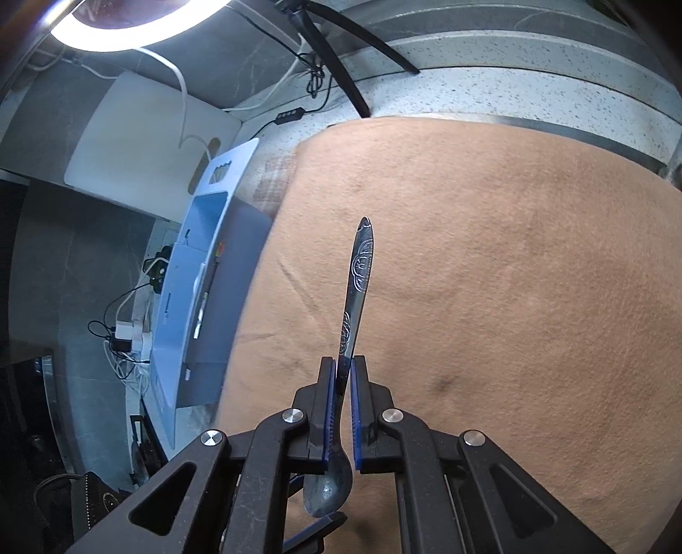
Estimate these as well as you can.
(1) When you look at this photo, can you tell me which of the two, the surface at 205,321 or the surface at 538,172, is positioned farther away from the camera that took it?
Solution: the surface at 205,321
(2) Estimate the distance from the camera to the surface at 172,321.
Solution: 14.4 inches
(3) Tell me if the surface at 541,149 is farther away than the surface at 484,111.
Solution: no
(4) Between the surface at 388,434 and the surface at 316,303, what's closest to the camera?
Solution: the surface at 388,434
